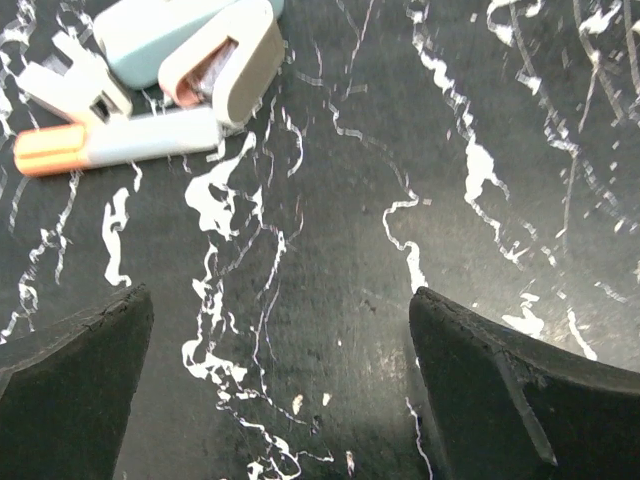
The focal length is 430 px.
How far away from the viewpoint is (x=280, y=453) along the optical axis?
16.4 centimetres

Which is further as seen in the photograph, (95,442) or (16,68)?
(16,68)

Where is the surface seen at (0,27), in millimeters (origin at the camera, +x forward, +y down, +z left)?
(293, -153, 230)

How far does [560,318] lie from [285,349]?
0.351 feet

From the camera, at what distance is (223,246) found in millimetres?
201

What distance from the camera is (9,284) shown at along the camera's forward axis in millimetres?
210

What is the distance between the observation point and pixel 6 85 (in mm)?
267

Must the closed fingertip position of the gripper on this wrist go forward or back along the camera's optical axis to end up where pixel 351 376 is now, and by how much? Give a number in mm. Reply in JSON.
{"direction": "forward", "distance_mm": 23}

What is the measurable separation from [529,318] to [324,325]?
7.9 cm

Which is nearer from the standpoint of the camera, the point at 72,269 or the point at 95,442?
the point at 95,442

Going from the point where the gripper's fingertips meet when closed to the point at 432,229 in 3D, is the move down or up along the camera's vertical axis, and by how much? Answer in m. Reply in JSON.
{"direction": "up", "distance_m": 0.024}

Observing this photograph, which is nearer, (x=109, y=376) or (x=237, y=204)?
(x=109, y=376)

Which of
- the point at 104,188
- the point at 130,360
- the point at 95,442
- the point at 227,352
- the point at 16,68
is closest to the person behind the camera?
the point at 95,442

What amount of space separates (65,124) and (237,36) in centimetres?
11.9

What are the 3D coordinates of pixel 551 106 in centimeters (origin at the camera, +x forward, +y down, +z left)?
(20.5, -6.1, -10.5)

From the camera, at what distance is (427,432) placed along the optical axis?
0.161 metres

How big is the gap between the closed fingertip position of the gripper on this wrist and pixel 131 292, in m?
0.049

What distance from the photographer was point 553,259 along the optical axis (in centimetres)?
17.8

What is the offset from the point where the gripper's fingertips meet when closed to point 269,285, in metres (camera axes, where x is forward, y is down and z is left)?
(0.042, 0.001, 0.009)

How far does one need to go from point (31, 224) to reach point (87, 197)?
1.36 inches

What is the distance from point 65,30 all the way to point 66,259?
6.81 inches

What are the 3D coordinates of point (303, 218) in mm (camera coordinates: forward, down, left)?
(201, -10, 8)

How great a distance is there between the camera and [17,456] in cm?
6.8

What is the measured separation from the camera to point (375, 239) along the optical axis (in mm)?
192

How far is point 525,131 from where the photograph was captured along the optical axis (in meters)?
0.202

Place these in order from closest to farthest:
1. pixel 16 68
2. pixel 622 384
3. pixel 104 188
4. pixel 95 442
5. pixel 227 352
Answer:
pixel 622 384 < pixel 95 442 < pixel 227 352 < pixel 104 188 < pixel 16 68

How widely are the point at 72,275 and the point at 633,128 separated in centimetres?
26.7
